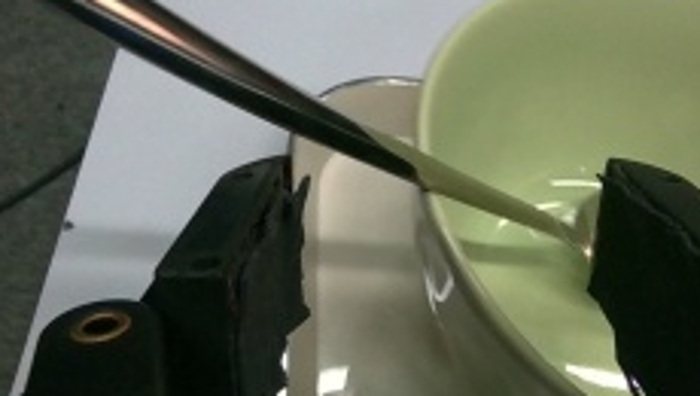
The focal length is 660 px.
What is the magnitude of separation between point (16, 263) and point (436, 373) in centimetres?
81.1

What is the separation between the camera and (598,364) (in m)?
0.158

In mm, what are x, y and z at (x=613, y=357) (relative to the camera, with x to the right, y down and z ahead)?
(65, 39, 159)

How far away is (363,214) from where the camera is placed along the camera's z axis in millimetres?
183

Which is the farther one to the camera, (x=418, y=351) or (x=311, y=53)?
(x=311, y=53)

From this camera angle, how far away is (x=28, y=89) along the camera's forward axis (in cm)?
100.9

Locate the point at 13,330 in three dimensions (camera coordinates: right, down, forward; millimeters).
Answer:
(-391, 154, 794)

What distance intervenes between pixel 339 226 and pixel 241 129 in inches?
1.79

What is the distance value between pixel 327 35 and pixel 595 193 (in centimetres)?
10.7

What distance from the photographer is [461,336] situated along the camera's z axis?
4.42 inches

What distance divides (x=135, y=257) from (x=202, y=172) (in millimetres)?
32

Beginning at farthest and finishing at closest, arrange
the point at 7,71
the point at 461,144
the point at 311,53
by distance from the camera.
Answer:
the point at 7,71 > the point at 311,53 > the point at 461,144

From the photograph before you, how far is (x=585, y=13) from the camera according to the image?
152mm

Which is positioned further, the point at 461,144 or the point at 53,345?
the point at 461,144

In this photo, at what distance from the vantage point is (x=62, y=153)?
3.114ft

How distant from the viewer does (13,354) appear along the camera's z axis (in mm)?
778

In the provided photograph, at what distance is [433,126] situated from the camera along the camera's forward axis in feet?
0.400

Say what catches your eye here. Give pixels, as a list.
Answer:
- handle (165,19)
